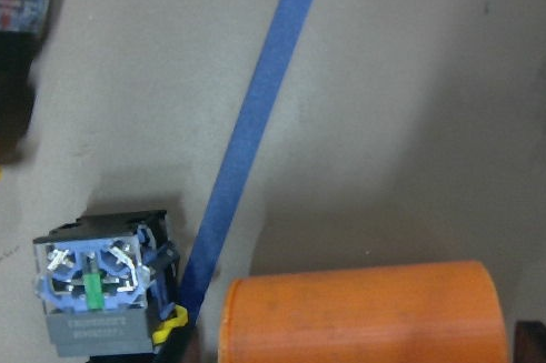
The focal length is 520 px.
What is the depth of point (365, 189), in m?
0.178
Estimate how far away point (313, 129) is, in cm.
17.5
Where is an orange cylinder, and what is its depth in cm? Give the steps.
Location: (379, 340)
Edge pixels: (220, 338), (505, 338)
Size in the image = 505 − 220 = 285 px
True size ≈ 7.9 cm
Distance from the camera = focal length × true size / size in the image = 520 × 7.9 / 285 = 14.4 cm
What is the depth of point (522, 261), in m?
0.179
